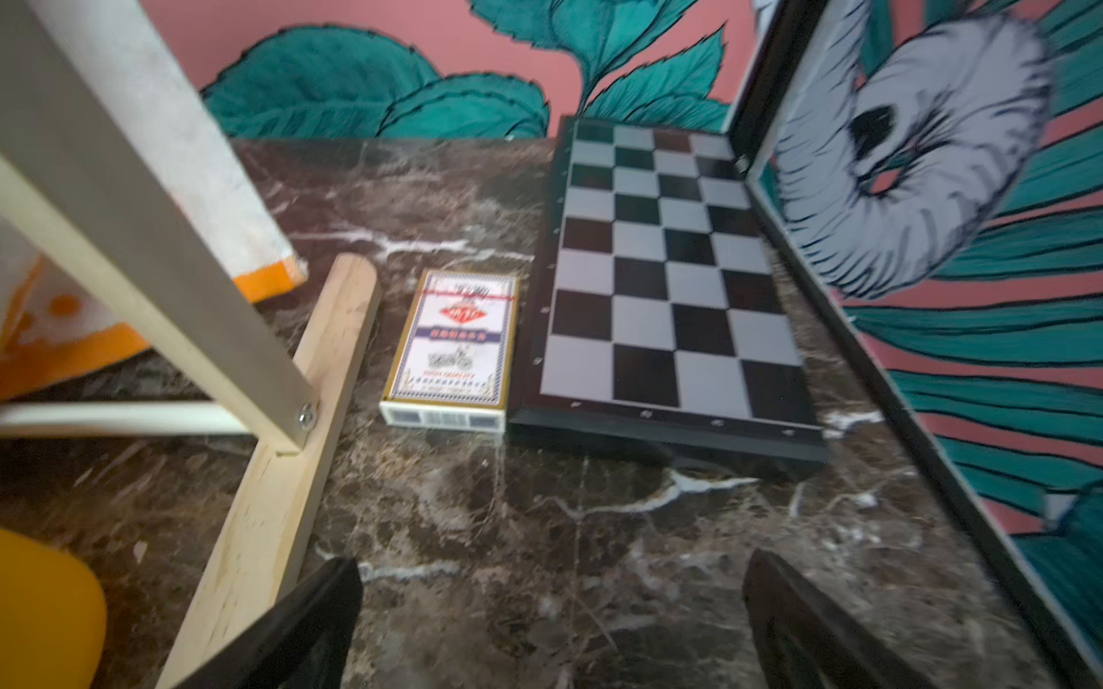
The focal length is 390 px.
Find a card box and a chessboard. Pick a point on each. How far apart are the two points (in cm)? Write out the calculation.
Card box: at (454, 348), depth ≈ 19.8 cm
Chessboard: at (669, 279), depth ≈ 22.2 cm
Difference across the image ≈ 12.4 cm
Depth difference = 22.2 − 19.8 = 2.4 cm
Straight-line distance = √(difference across the image² + depth difference²) = √(12.4² + 2.4²) = 12.6 cm
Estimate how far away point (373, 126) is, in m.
0.372
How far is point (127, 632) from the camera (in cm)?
14.1
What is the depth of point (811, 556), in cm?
17.1
